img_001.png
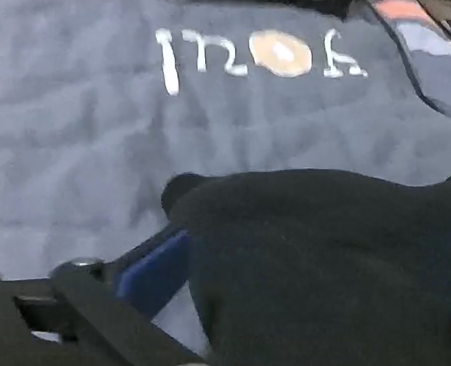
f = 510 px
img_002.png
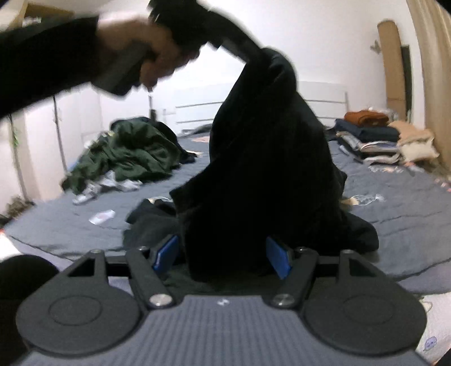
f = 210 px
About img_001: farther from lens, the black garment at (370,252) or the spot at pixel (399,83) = The spot at pixel (399,83).
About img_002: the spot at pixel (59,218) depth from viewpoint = 49.3 cm.
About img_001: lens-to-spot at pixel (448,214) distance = 24.3 cm.
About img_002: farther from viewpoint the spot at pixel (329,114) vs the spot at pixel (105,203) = The spot at pixel (329,114).
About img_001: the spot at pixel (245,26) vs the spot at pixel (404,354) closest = The spot at pixel (404,354).
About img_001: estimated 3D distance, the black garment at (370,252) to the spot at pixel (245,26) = 26.7 cm.
